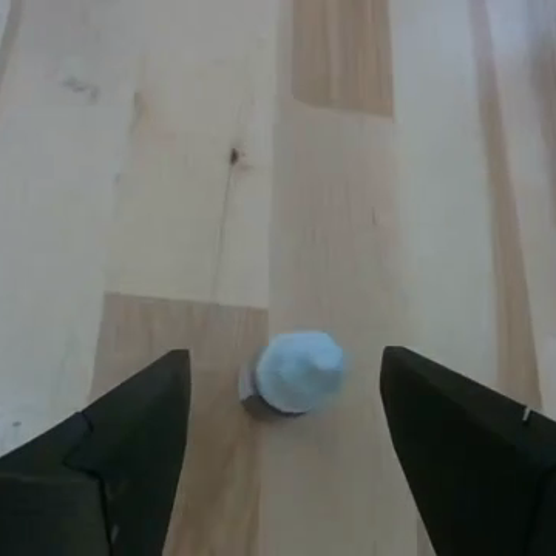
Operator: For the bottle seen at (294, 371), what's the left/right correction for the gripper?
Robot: Right by 0.2 cm.
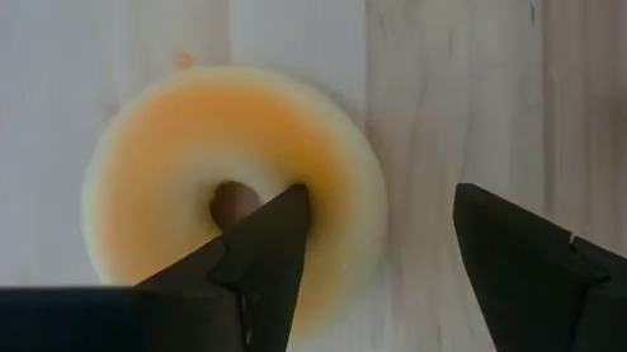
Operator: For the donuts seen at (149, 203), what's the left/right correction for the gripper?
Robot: Left by 7.1 cm.
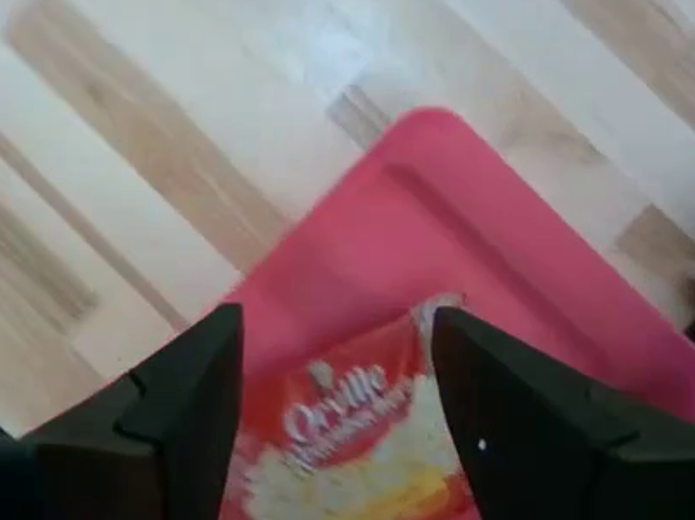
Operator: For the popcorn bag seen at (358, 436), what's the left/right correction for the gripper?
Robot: Right by 2.1 cm.
